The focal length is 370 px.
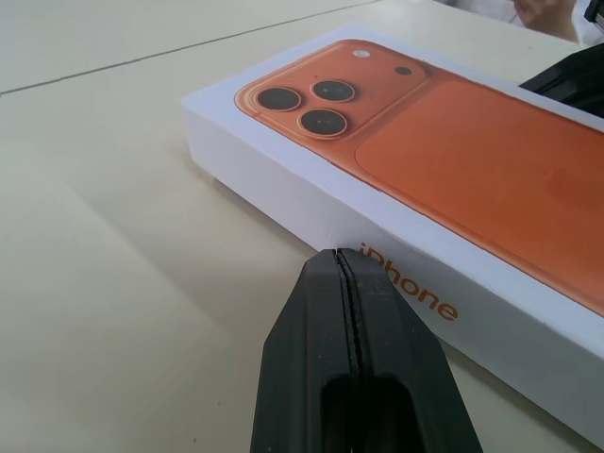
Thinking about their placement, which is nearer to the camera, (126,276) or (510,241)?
(510,241)

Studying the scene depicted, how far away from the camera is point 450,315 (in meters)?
0.090

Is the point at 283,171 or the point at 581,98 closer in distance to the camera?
the point at 283,171

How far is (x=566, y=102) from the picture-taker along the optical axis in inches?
5.50

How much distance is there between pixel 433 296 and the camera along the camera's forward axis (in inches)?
3.54

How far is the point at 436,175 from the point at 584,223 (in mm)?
38

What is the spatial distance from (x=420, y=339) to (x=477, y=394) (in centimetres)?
4.6

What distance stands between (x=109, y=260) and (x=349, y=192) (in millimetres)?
75

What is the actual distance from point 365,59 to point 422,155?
6.0cm

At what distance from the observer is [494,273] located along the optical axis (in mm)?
80

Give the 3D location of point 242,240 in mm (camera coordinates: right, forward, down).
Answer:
(-20, 125, 4)

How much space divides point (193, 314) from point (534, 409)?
9.3 centimetres

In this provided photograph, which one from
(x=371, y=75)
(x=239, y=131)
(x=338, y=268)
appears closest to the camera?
(x=338, y=268)

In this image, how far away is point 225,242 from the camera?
0.123 metres

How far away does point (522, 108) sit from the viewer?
12.9 cm

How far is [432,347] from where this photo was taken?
0.064 meters

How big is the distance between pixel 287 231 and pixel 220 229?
0.90 inches

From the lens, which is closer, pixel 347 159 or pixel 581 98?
pixel 347 159

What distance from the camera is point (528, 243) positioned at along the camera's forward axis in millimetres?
86

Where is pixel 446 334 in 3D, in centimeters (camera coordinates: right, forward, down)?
(3.7, 9.5, 2.7)

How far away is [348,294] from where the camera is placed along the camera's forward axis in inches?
2.92

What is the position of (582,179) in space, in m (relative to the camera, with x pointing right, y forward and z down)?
(0.080, 0.105, -0.014)

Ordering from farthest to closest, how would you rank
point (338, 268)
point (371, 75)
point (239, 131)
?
1. point (371, 75)
2. point (239, 131)
3. point (338, 268)
